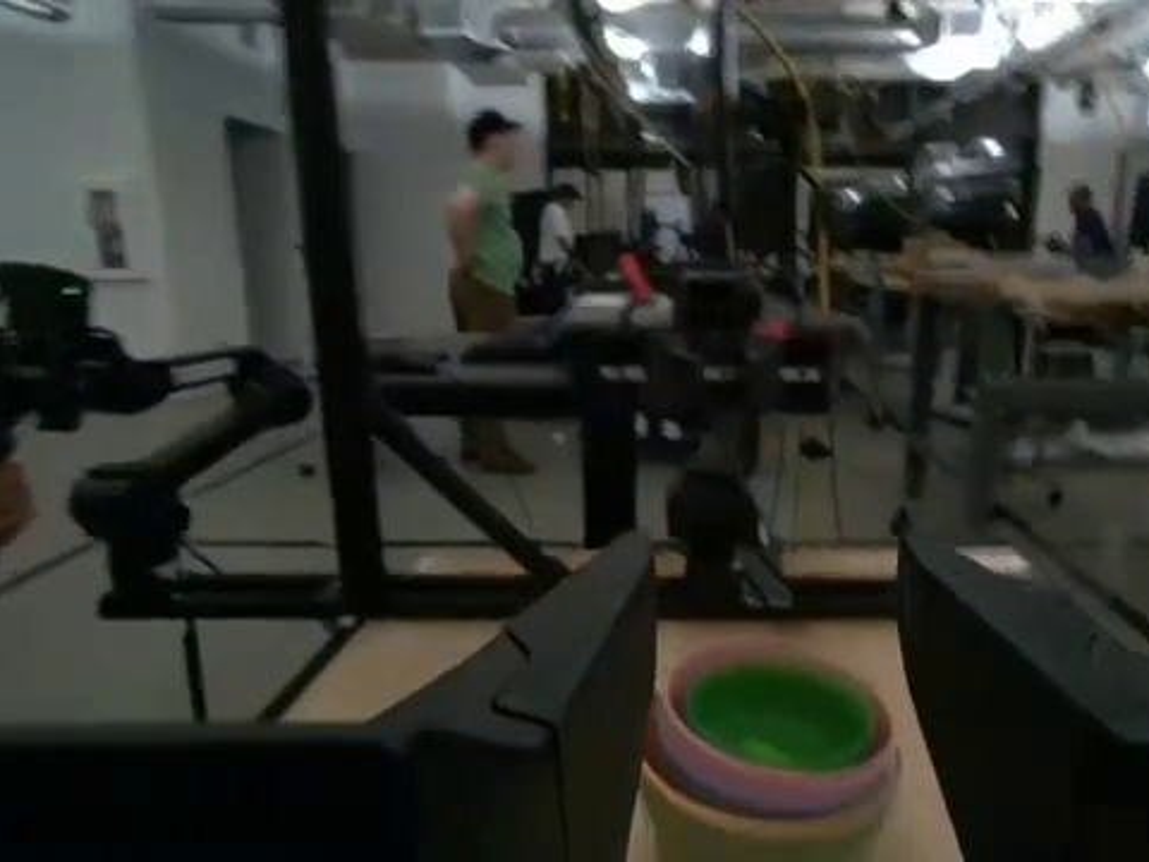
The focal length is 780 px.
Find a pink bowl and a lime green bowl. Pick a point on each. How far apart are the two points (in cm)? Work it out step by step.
Pink bowl: at (748, 788), depth ≈ 42.9 cm
Lime green bowl: at (774, 714), depth ≈ 54.0 cm
Gap in the image plane ≈ 2.6 cm
Depth gap = 54.0 - 42.9 = 11.1 cm
Total distance = sqrt(gap in the image plane^2 + depth gap^2) = sqrt(2.6^2 + 11.1^2) = 11.4 cm
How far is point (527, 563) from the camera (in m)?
0.800
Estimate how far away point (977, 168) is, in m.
4.639
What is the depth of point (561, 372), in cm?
115.9
